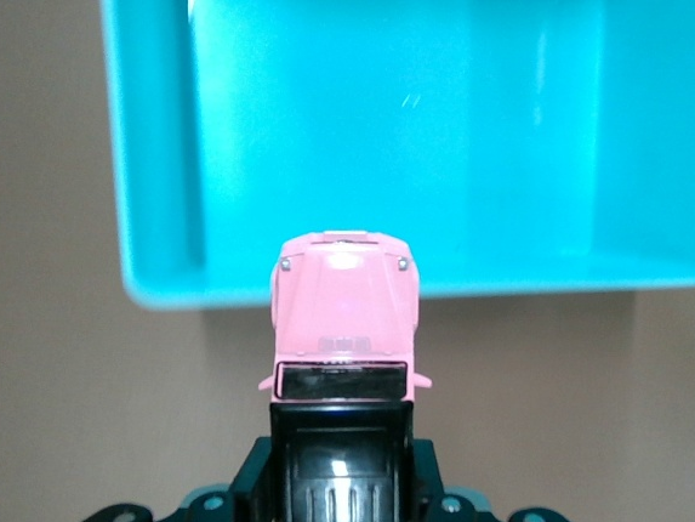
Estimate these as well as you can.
Query: How wide is the pink jeep toy at pixel (346, 310) from the gripper's point of view in centimeters?
Result: 5.1 centimeters.
Query: Which one is closer to the lens, the turquoise bin at pixel (157, 159) or the pink jeep toy at pixel (346, 310), in this image?
Result: The pink jeep toy.
Query: How far is the brown table at pixel (60, 401) from me, looking through this camera in centimeters?
Result: 30.2 centimeters.
